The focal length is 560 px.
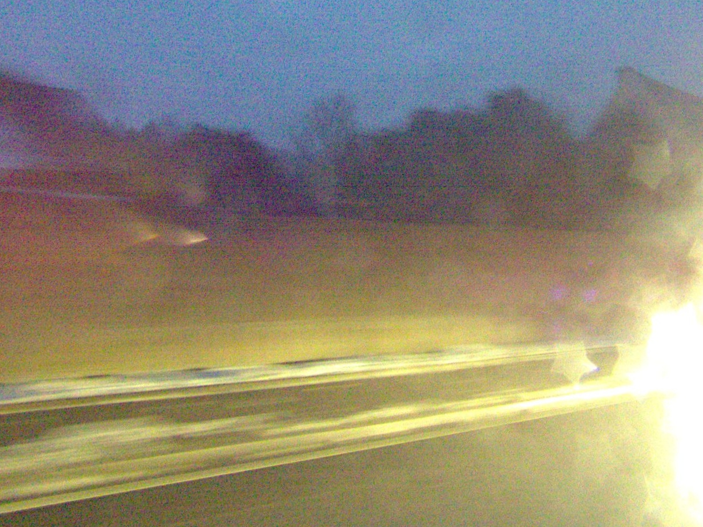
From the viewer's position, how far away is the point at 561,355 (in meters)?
7.78

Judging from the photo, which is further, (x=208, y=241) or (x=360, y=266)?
(x=360, y=266)

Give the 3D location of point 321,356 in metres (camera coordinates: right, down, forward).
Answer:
(-0.36, 1.11, 7.10)

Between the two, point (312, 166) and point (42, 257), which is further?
point (312, 166)

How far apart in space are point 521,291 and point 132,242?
17.9 ft

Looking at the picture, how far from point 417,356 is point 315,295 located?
5.08 feet

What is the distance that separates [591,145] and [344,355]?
1306 centimetres

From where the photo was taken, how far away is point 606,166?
16590 millimetres

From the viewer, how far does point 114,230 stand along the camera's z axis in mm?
6108

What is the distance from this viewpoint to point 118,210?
6084 mm

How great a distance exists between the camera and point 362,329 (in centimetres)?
736

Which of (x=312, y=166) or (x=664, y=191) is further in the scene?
(x=312, y=166)

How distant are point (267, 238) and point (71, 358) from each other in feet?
7.65

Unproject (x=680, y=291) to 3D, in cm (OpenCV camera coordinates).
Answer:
(658, 54, 1069)

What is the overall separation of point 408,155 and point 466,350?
46.0 ft

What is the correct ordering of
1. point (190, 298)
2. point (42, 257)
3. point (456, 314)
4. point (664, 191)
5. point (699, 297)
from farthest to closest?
point (664, 191) → point (699, 297) → point (456, 314) → point (190, 298) → point (42, 257)

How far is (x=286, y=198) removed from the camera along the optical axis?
20.8 m

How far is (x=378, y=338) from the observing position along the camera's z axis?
7469mm

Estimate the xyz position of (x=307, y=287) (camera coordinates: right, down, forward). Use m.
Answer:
(-0.53, 0.28, 7.01)

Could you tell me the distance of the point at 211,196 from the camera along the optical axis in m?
6.70

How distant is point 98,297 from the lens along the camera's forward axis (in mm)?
6088

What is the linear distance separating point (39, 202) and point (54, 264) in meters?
0.60

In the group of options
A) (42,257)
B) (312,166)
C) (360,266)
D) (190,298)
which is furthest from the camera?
(312,166)
